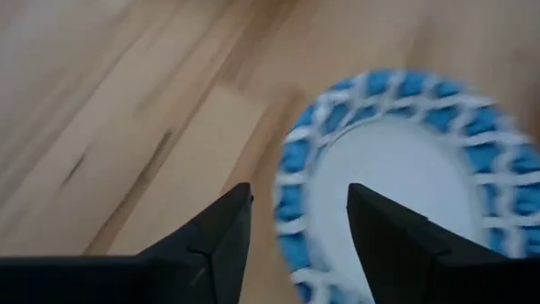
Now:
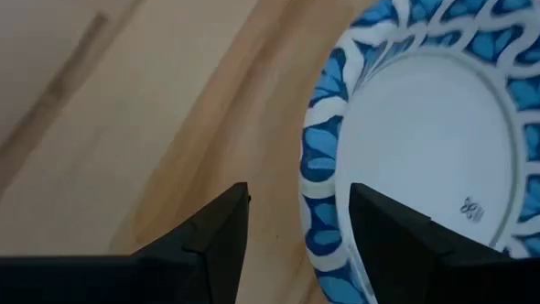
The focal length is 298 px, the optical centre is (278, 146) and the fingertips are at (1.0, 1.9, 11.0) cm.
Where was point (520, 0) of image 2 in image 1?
[453, 89]
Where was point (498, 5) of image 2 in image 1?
[437, 91]
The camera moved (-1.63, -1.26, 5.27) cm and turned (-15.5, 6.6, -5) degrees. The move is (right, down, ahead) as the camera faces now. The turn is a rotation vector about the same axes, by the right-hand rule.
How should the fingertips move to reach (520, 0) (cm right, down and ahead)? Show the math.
Same point in image 1: (453, 89)
Lens distortion: small
Corrected for the turn = (453, 89) rotated by (15.5, -6.6, 5) degrees = (430, 20)
Disparity in x = 430 - 520 = -90 px
Pixels from centre = 430 - 278 = 152 px
Depth = (focal length × move right - pixels from centre × move ahead) / disparity = (298 × (-1.63) - 152 × 5.27) / (-90) = (-485.74 - 801.04) / (-90) = -1286.78 / (-90) = 14.3 cm
Right of the camera ≈ 11.8 cm
Down from the camera ≈ -7.1 cm
Offset = (right, down, depth) - fingertips = (11.8, -7.1, 14.3) - (1.0, 1.9, 11.0) = (10.8, -9.0, 3.3) cm
Between the fingers? no
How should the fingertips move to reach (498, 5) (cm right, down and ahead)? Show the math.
Same point in image 1: (437, 91)
Lens distortion: small
Corrected for the turn = (437, 91) rotated by (15.5, -6.6, 5) degrees = (414, 21)
Disparity in x = 414 - 498 = -84 px
Pixels from centre = 414 - 278 = 136 px
Depth = (focal length × move right - pixels from centre × move ahead) / disparity = (298 × (-1.63) - 136 × 5.27) / (-84) = (-485.74 - 716.72) / (-84) = -1202.46 / (-84) = 14.3 cm
Right of the camera = (x - centre x) × depth / focal length = (498 - 278) × 14.3 / 298 = 10.6 cm
Down from the camera = (y - centre y) × depth / focal length = (5 - 146) × 14.3 / 298 = -6.8 cm
Offset = (right, down, depth) - fingertips = (10.6, -6.8, 14.3) - (1.0, 1.9, 11.0) = (9.6, -8.7, 3.3) cm
Between the fingers? no
